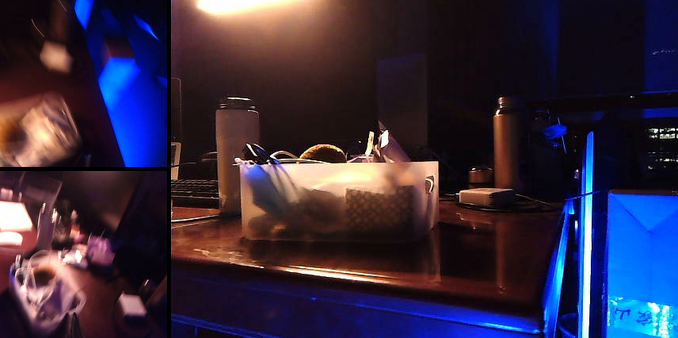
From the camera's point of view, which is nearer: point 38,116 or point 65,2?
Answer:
point 38,116
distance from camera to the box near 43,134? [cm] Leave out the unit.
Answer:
46.7
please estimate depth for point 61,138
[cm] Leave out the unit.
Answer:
46.6
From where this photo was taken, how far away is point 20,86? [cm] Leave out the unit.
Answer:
61.8
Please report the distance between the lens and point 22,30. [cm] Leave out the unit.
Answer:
74.8
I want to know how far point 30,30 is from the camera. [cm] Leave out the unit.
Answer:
74.1
